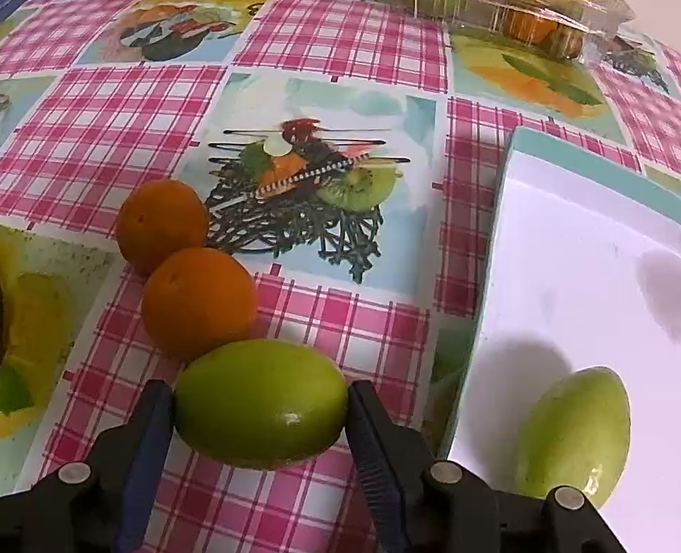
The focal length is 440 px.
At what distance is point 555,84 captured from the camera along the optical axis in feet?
0.77

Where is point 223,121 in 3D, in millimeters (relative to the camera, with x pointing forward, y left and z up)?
(203, 56, 79)

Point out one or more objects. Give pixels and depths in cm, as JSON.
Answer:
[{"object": "white tray", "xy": [612, 233], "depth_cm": 18.1}, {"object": "green mango", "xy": [262, 406], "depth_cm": 10.1}]

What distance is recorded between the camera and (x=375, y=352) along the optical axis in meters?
0.15

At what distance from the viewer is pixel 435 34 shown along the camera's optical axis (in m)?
0.25

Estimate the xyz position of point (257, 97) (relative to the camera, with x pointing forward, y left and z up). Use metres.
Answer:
(0.211, 0.040, 0.094)

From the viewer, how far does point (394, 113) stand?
0.21m

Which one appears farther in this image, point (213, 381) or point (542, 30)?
point (542, 30)

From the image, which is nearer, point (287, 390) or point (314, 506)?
point (287, 390)

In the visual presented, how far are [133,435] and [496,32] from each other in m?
0.32

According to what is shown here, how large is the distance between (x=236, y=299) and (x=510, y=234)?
117mm

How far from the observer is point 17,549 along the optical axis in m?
0.05

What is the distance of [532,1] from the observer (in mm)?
224

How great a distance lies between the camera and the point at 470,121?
208 mm

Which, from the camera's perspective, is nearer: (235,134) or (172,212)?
(172,212)

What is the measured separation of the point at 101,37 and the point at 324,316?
0.27 meters

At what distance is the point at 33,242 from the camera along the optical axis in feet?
0.54

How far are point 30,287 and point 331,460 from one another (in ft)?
0.47
